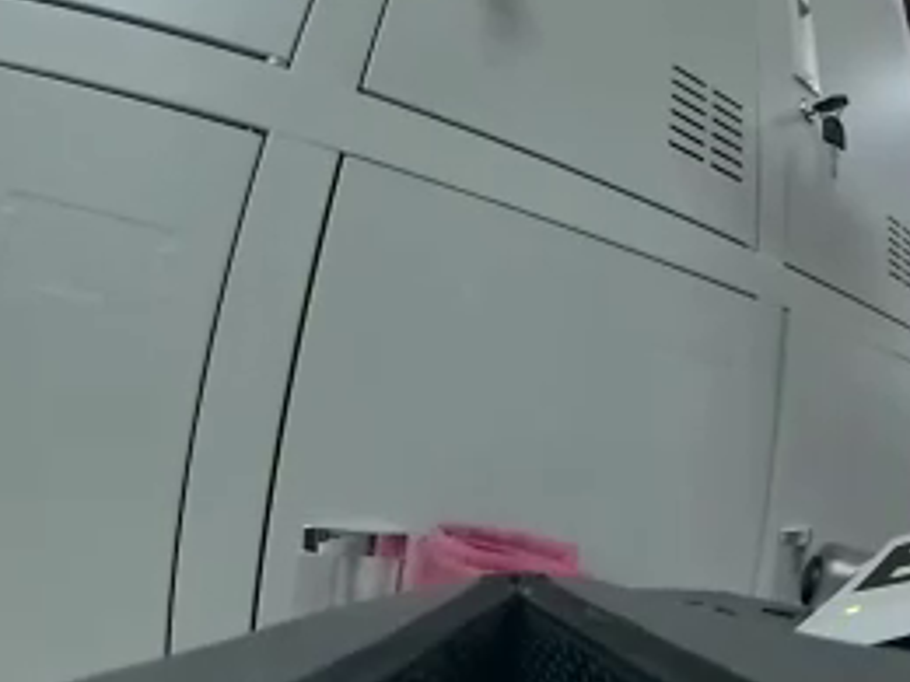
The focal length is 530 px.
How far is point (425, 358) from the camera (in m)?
0.215
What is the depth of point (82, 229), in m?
0.158
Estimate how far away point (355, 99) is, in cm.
20.8
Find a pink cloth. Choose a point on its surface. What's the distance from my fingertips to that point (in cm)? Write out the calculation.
Where the fingertips would meet: at (535, 569), depth ≈ 11.0 cm
Pink cloth: at (449, 554), depth ≈ 19.4 cm
Forward = object depth − fingertip depth = 19.4 − 11.0 = 8.4 cm
Right of the fingertips ≈ -2.7 cm
Down from the fingertips ≈ 3.5 cm
Distance = √(forward² + right² + down²) = √(8.4² + (-2.7)² + 3.5²) = 9.5 cm
